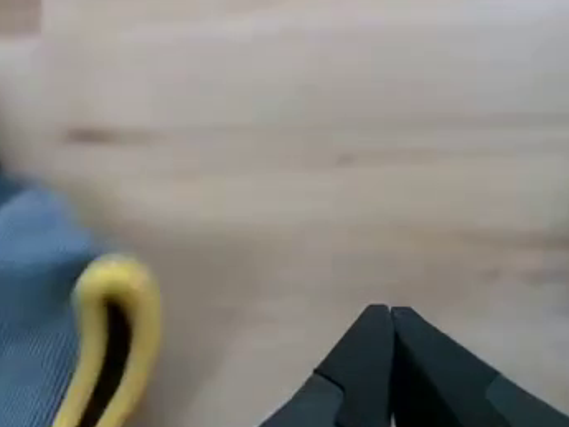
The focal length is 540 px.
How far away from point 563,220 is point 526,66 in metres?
0.04

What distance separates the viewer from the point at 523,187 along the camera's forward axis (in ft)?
0.44

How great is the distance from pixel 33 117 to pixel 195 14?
0.198 ft

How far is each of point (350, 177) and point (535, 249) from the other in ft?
0.17

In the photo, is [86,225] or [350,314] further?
[86,225]

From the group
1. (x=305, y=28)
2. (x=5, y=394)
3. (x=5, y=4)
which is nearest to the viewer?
(x=5, y=394)

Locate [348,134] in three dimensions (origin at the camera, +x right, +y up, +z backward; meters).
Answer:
(0.018, 0.022, -0.149)

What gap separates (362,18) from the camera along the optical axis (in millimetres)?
152

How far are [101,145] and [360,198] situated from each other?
81mm

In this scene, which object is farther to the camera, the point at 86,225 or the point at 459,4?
the point at 86,225

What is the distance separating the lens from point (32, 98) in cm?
17.7

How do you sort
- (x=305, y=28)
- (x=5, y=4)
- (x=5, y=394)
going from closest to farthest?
(x=5, y=394)
(x=305, y=28)
(x=5, y=4)

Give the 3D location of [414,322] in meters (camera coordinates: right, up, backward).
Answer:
(0.023, -0.019, -0.093)

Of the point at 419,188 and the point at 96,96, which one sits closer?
the point at 419,188

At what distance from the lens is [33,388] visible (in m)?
0.13

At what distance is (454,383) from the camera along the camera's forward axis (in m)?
0.07

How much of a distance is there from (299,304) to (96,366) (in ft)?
0.18

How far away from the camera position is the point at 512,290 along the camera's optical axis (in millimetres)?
133

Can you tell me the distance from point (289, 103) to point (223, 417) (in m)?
0.09

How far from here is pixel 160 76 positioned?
0.17m

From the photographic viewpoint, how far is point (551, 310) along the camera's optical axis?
0.427ft

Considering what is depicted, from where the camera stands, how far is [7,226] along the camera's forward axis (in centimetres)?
14.0

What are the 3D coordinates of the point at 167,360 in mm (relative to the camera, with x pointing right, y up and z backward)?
(-33, -42, -157)
